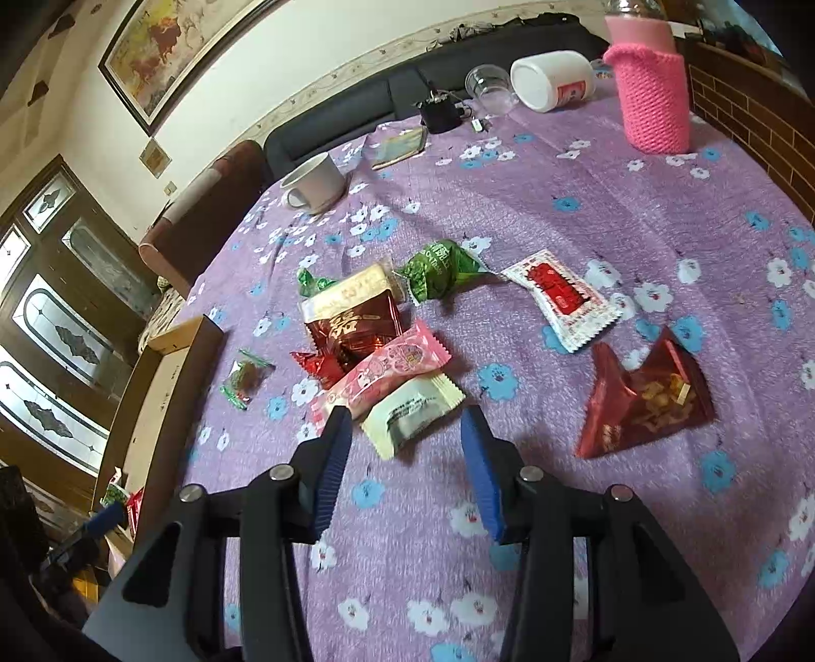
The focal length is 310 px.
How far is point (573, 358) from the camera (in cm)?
14.4
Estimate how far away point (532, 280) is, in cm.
16.9
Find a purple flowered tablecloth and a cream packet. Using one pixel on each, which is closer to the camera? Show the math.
Purple flowered tablecloth: at (585, 214), depth ≈ 18.9 cm
Cream packet: at (412, 415), depth ≈ 15.1 cm
Compare the depths: 15.1 < 18.9
Closer to the camera: cream packet
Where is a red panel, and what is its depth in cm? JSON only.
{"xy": [560, 301], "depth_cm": 15.6}
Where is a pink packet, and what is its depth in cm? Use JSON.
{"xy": [389, 368], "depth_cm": 17.0}
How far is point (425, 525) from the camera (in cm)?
13.0
